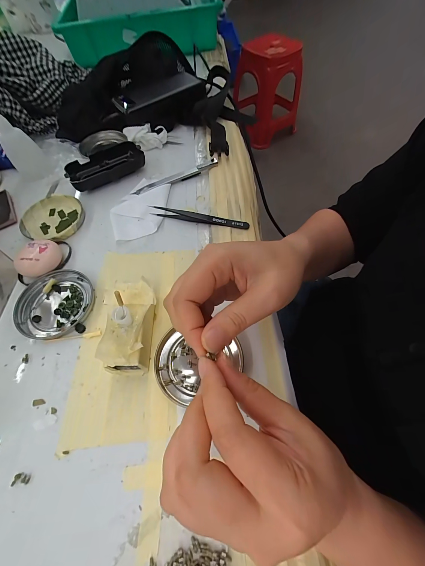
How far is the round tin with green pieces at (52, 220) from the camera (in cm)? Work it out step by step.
Edges: (21, 218), (84, 217)
Real size ≈ 8.5 cm
Apparent size = √((84 − 21)² + (218 − 217)²) = 63 px
Focal length ≈ 240 px
Depth = focal length × real size ÷ apparent size = 240 × 8.5 ÷ 63 = 32.4 cm
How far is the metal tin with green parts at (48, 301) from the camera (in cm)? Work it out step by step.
Edges: (15, 304), (93, 304)
Real size ≈ 8.5 cm
Apparent size = 93 − 15 = 78 px
Depth = focal length × real size ÷ apparent size = 240 × 8.5 ÷ 78 = 26.2 cm
